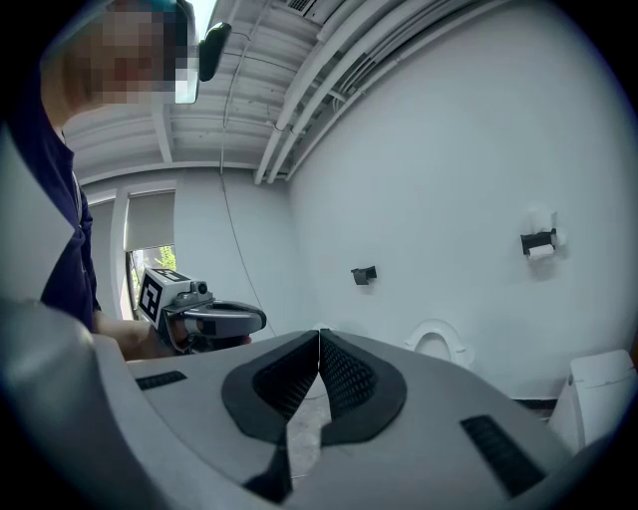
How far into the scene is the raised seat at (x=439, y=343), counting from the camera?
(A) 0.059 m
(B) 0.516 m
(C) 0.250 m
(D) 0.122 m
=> (B)
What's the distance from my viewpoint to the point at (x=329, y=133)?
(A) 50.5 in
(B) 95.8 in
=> (A)
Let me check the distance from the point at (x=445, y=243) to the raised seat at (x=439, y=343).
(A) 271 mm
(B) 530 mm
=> (B)
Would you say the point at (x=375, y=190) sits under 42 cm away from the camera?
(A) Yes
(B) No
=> (B)
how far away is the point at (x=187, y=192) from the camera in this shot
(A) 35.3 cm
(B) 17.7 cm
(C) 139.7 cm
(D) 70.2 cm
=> (C)
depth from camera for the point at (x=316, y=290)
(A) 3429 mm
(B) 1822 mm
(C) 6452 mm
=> (B)
